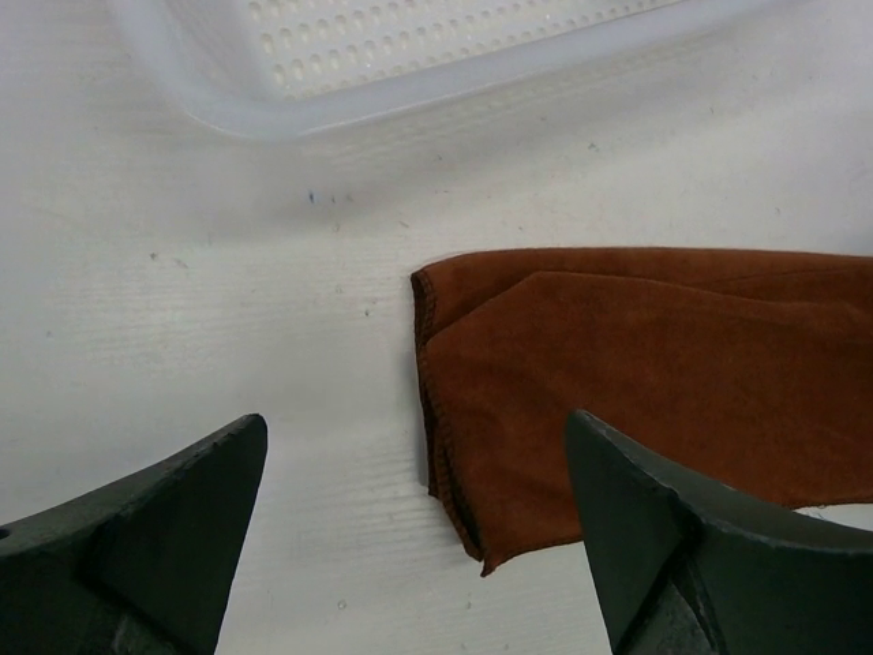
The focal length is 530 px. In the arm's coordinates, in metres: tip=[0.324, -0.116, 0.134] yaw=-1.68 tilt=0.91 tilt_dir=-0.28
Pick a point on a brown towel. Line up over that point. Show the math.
Brown towel: pixel (726, 358)
Where the gripper would land: (373, 392)
Offset right in the picture: about 0.198 m
Offset up in the picture: about 0.018 m
Picture right, in the arm's axes = (cos(yaw), sin(yaw)) = (cos(-1.68), sin(-1.68)) = (-0.109, -0.994)
Picture up, in the arm's axes = (-sin(yaw), cos(yaw)) = (0.994, -0.109)
Move = offset right * picture right + offset up * picture up = 0.198 * (-0.109, -0.994) + 0.018 * (0.994, -0.109) = (-0.004, -0.199) m
Target = tip + move = (0.324, -0.116) + (-0.004, -0.199) = (0.320, -0.315) m
Distance to move = sqrt((-0.004)^2 + (-0.199)^2) = 0.199 m
Lined up already (within 0.02 m)? 0.199 >= 0.02, so no
